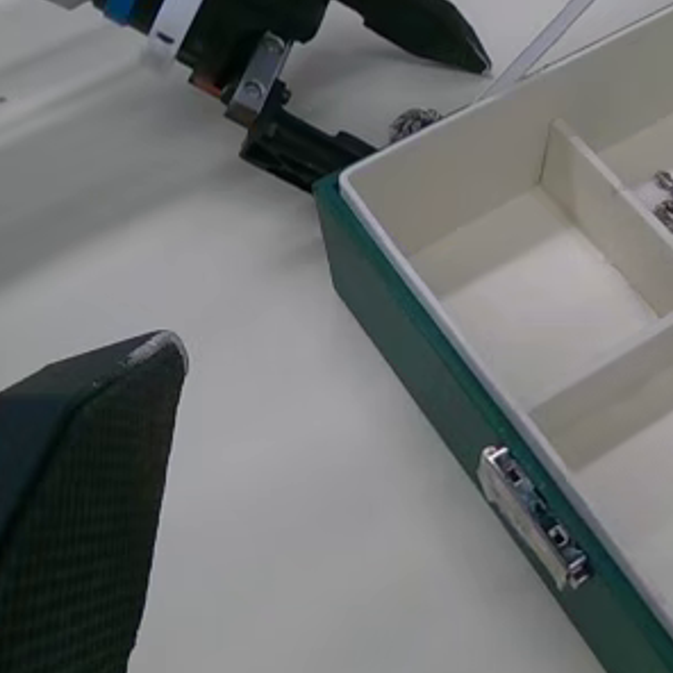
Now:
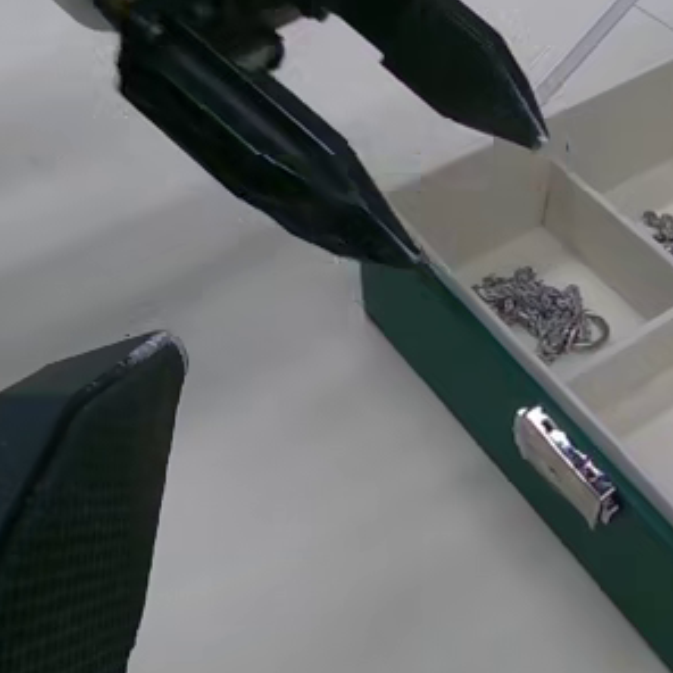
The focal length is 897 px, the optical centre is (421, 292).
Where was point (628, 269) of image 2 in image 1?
[631, 249]
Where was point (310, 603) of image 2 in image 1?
[257, 628]
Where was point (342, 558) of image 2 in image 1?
[294, 577]
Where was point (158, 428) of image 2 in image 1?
on the gripper
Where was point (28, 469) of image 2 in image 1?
on the gripper
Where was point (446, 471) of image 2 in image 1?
[414, 479]
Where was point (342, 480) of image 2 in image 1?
[299, 487]
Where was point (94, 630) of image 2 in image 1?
on the gripper
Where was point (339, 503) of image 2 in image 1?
[295, 513]
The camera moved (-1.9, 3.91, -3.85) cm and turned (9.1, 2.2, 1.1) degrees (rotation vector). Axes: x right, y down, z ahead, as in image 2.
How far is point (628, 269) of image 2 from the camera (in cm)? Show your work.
In image 1: (631, 249)
Lens distortion: small
Corrected for the turn = (631, 249) rotated by (-9.1, -2.2, -1.1) degrees = (596, 388)
Shift in y = 388 - 269 = 119 px
Pixels from centre = 388 - 292 = 96 px
Depth = (focal length · move down - pixels from centre · move ahead) / shift = (897 · 3.91 - 96 · (-3.85)) / 119 = (3507.27 - (-369.6)) / 119 = 3876.87 / 119 = 32.6 cm
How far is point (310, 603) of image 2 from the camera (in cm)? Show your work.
In image 1: (257, 628)
Lens distortion: small
Corrected for the turn = (257, 628) rotated by (-9.1, -2.2, -1.1) degrees = (215, 810)
Shift in y = 810 - 603 = 207 px
Pixels from centre = 810 - 292 = 518 px
Depth = (focal length · move down - pixels from centre · move ahead) / shift = (897 · 3.91 - 518 · (-3.85)) / 207 = (3507.27 - (-1994.3)) / 207 = 5501.57 / 207 = 26.6 cm
